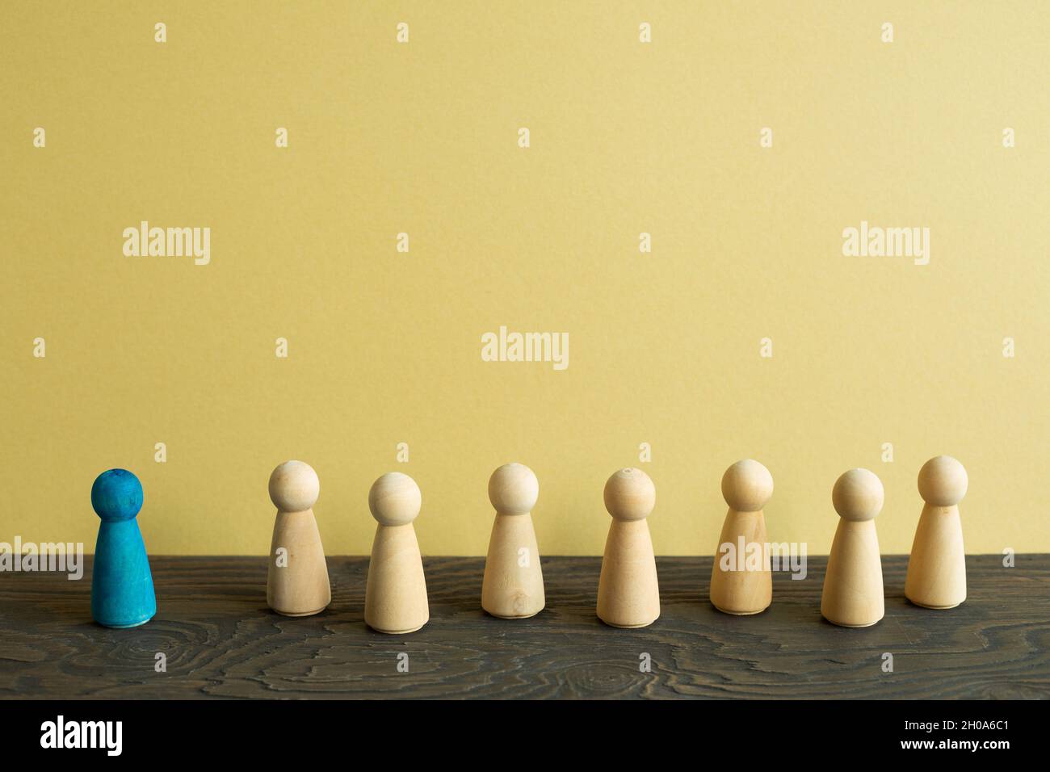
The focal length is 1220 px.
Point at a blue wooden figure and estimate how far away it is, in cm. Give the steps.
Pixel: (121, 554)
Edge pixels: (115, 470), (125, 625)
Apparent size = √((125 − 115)² + (625 − 470)²) = 155 px
Real size ≈ 5.4 cm
Distance = focal length × real size ÷ apparent size = 1220 × 5.4 ÷ 155 = 42.5 cm
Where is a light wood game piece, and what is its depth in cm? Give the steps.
Pixel: (396, 560)
Edge pixels: (394, 472), (396, 633)
Apparent size = √((396 − 394)² + (633 − 472)²) = 161 px
Real size ≈ 5.5 cm
Distance = focal length × real size ÷ apparent size = 1220 × 5.5 ÷ 161 = 41.7 cm
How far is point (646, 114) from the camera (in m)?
0.469
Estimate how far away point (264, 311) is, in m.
0.475
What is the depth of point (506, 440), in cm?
48.3
